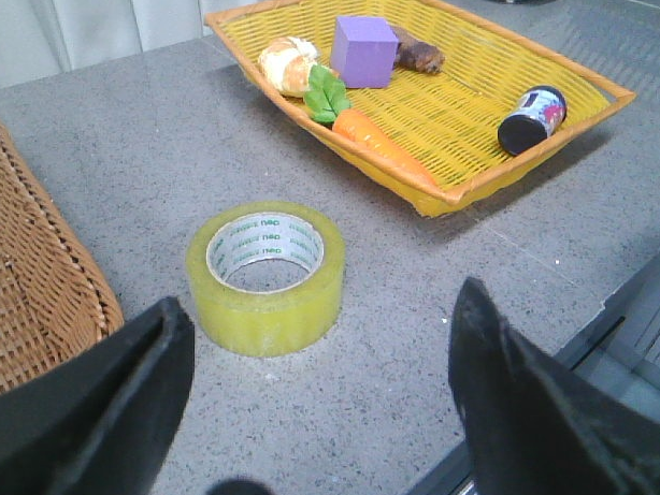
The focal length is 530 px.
Point 117,32 is how far from the camera? Answer: It's roughly 0.682 m from the lens.
Distance of point 346,268 from the lens? Answer: The camera is 0.426 m from point 346,268.
Checking: how far is point 355,146 from point 346,268? Answer: approx 0.102 m
What is the Euclidean distance between point 146,343 and point 653,237? Answer: ~0.480 m
Work out whether point 134,325 or point 355,146 is the more distant one. Answer: That would be point 355,146.
Could you check which is nearer to the camera, point 653,237 or point 146,343? Answer: Closer: point 146,343
